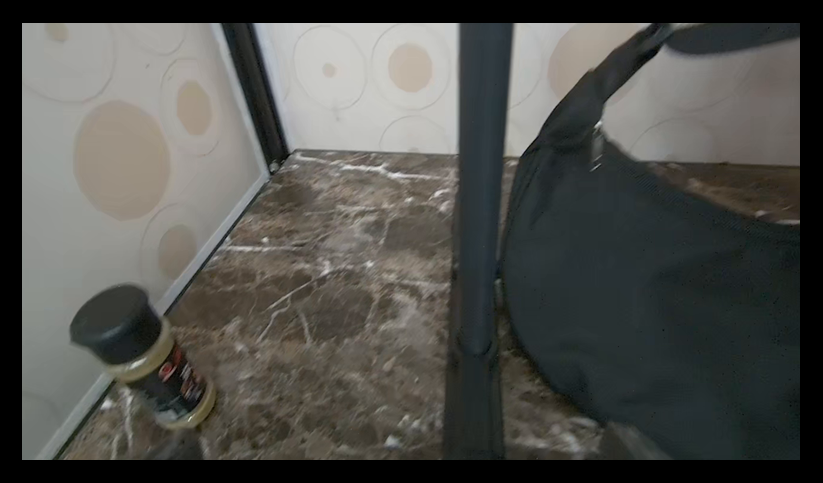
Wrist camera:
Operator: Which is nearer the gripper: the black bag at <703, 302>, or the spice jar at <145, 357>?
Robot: spice jar
